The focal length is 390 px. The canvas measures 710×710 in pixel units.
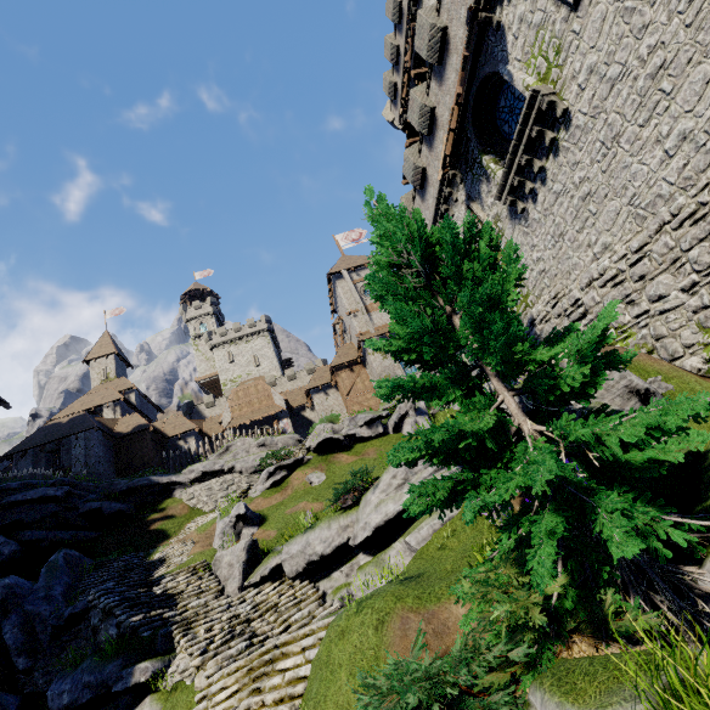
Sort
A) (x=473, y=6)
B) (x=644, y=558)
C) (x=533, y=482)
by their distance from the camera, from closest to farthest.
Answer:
(x=533, y=482) < (x=644, y=558) < (x=473, y=6)

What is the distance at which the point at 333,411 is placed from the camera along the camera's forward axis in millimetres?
39818

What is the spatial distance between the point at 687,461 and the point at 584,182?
9490 mm

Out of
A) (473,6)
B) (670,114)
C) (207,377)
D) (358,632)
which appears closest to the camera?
(358,632)

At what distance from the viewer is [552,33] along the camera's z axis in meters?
11.8

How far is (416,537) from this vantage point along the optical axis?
31.9 ft

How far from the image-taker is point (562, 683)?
126 inches

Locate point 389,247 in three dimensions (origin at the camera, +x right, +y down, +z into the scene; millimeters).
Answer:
(635, -1946, 7091)

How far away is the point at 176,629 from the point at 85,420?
28.6m

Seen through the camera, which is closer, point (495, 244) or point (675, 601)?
point (675, 601)

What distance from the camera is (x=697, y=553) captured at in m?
4.40

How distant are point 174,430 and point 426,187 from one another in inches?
1281

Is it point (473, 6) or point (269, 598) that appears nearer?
point (269, 598)

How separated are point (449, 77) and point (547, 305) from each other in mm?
10589

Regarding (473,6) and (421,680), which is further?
(473,6)

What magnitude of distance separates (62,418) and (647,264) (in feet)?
140

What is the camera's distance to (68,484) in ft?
79.9

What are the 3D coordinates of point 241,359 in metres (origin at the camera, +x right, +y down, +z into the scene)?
(-19.21, 0.83, 66.65)

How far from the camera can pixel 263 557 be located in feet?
48.1

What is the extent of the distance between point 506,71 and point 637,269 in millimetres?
8530

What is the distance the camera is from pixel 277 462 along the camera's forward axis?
76.6 ft

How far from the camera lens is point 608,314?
522 centimetres

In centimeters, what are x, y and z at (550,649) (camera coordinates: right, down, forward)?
(203, 307, 392)
